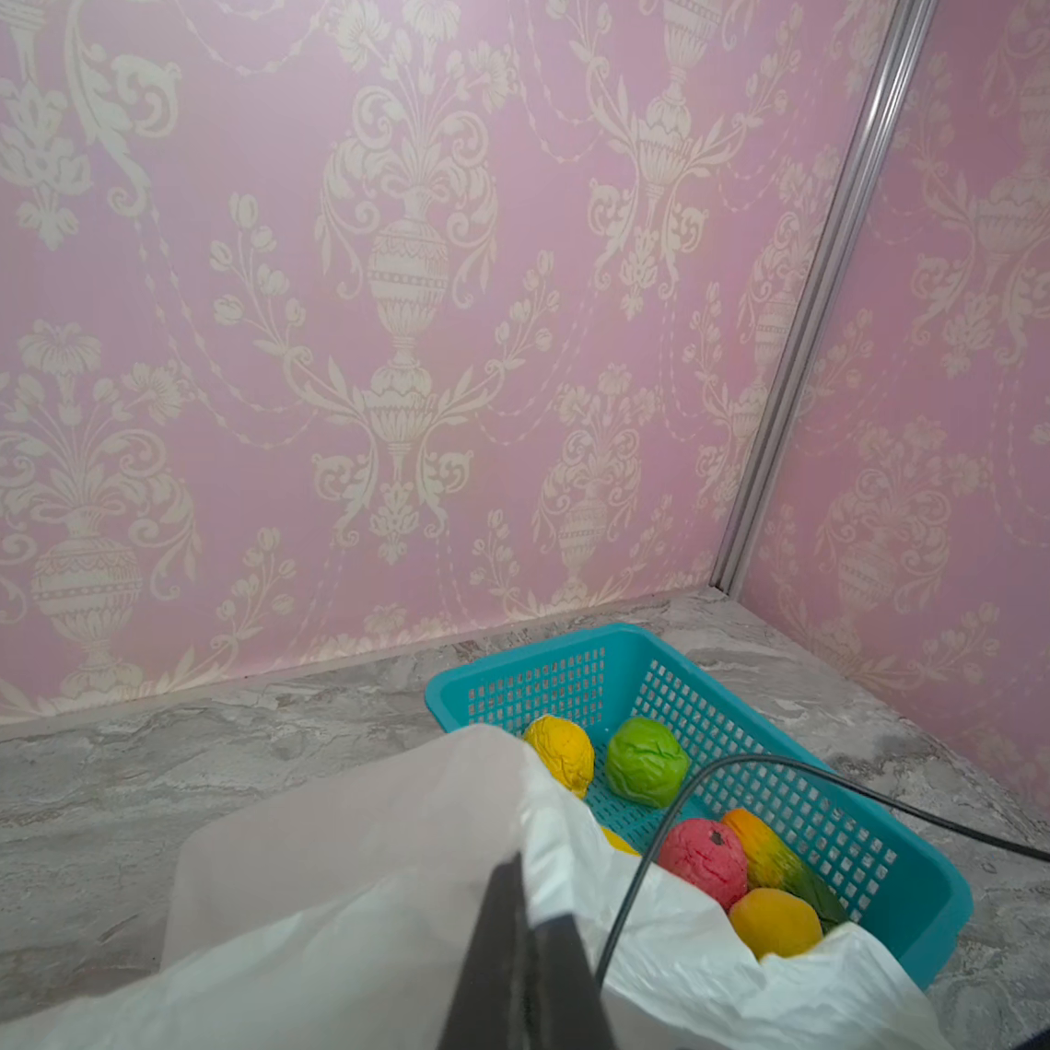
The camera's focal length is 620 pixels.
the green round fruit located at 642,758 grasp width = 72 mm.
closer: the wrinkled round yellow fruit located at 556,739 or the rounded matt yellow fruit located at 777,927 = The rounded matt yellow fruit.
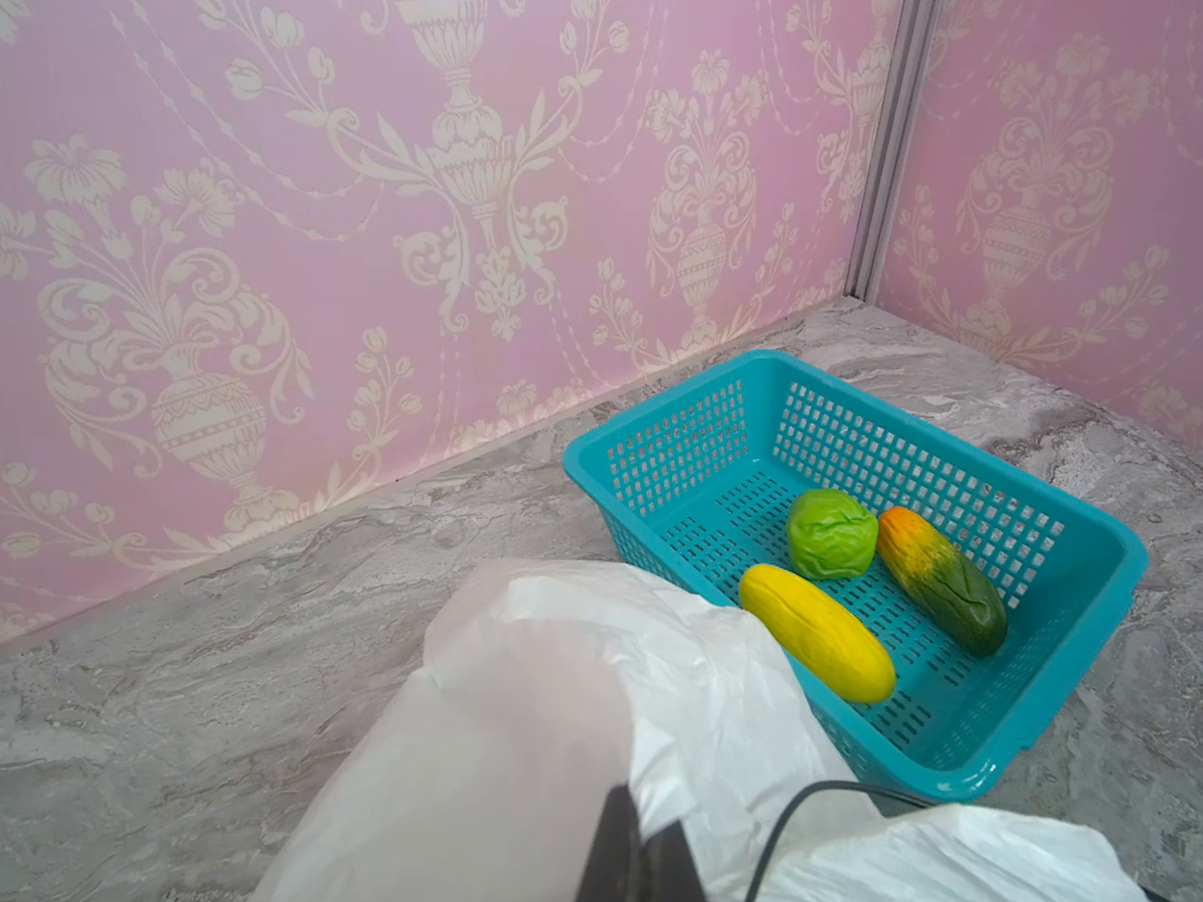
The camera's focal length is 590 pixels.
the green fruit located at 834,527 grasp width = 71 mm.
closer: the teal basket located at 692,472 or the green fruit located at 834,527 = The green fruit.
